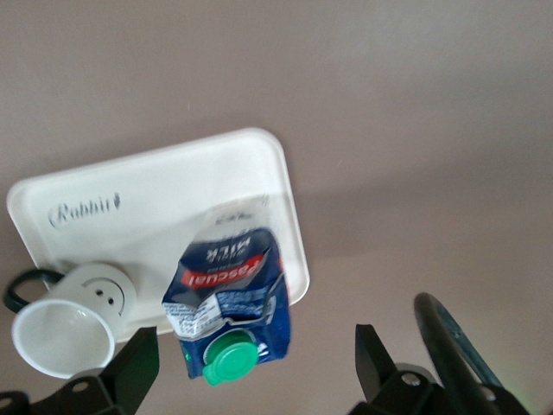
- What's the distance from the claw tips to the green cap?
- 4.5 centimeters
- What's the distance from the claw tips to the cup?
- 30.1 centimeters
